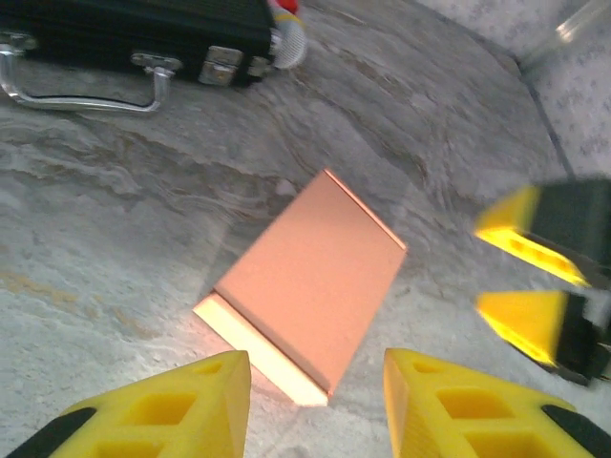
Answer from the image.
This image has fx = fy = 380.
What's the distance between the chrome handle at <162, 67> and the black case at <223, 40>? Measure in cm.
5.2cm

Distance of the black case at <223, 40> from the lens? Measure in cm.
29.5cm

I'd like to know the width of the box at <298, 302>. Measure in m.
0.102m

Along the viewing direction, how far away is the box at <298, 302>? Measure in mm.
251mm

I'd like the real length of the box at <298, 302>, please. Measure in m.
0.153m

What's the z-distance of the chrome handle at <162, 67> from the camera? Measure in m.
0.290m

